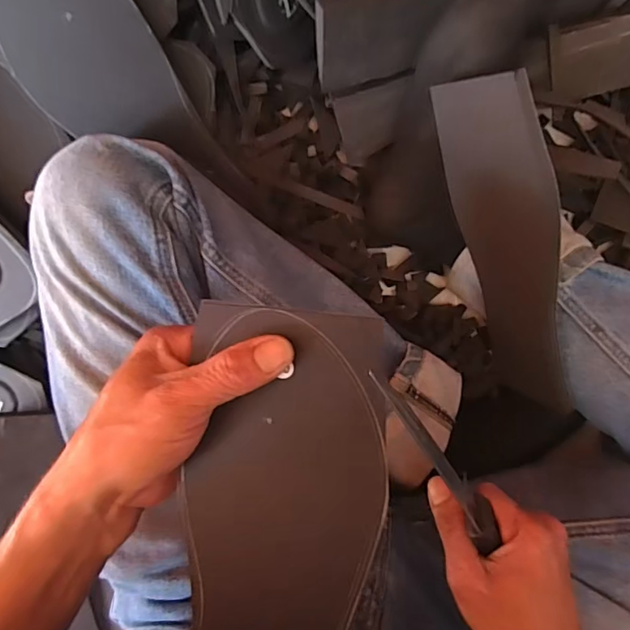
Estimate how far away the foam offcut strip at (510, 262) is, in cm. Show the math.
Edge pixels: (477, 77), (562, 413)
True size ≈ 26.2 cm
Size in the image = √((562 - 477)² + (413 - 77)²) = 347 px
Focal length ≈ 500 px
Depth = focal length × true size / size in the image = 500 × 26.2 / 347 = 37.8 cm
